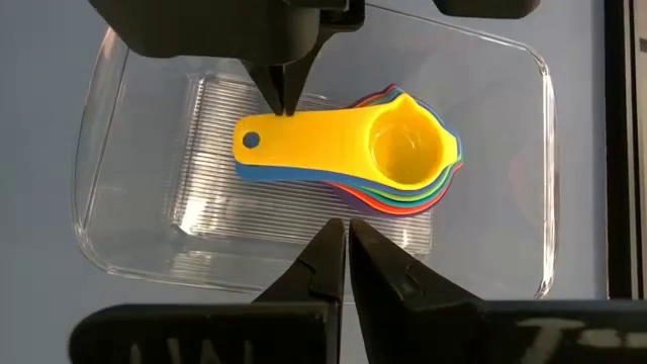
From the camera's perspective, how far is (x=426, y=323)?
0.153 ft

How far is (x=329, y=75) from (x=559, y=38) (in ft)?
0.84

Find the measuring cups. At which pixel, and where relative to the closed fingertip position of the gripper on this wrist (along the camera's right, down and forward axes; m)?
(349,152), offset (0.005, -0.035, 0.079)

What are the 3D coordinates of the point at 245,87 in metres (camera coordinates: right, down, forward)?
(-0.061, -0.074, 0.261)

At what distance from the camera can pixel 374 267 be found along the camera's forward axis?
71 mm

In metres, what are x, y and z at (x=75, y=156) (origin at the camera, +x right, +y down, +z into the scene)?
(-0.173, -0.017, 0.229)

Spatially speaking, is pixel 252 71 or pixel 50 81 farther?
pixel 50 81

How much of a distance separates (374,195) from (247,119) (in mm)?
87

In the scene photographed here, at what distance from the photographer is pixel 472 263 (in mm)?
282

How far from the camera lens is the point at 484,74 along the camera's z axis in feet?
1.02

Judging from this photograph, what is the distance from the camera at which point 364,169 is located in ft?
0.62

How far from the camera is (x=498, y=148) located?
303 mm

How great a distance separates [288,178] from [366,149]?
4.8 centimetres

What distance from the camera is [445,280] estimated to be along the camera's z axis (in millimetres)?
65

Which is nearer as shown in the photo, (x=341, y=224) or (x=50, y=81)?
(x=341, y=224)

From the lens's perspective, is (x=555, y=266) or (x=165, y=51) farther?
(x=555, y=266)

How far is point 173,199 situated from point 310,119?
12.3cm

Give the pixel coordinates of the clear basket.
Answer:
(526, 192)

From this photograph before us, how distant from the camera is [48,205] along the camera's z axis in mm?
222
